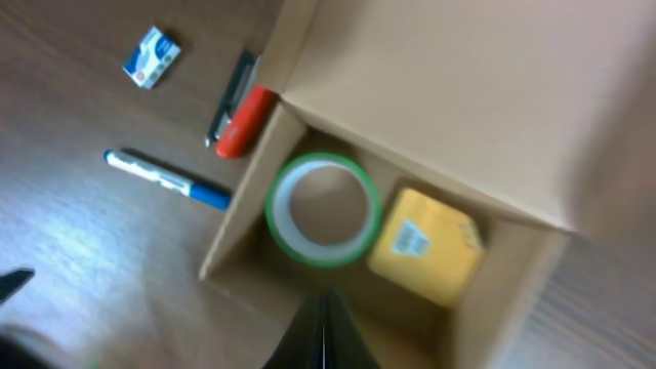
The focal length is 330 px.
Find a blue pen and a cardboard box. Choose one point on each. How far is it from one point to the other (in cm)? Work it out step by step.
Blue pen: pixel (121, 160), depth: about 32.8 cm
Cardboard box: pixel (432, 87), depth: about 19.9 cm
Offset in the image plane: about 26.8 cm
Depth offset = 32.8 - 19.9 = 12.9 cm
Total distance = sqrt(offset in the image plane^2 + depth offset^2) = sqrt(26.8^2 + 12.9^2) = 29.7 cm
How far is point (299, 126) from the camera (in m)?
0.278
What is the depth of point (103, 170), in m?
0.348
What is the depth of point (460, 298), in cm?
28.2
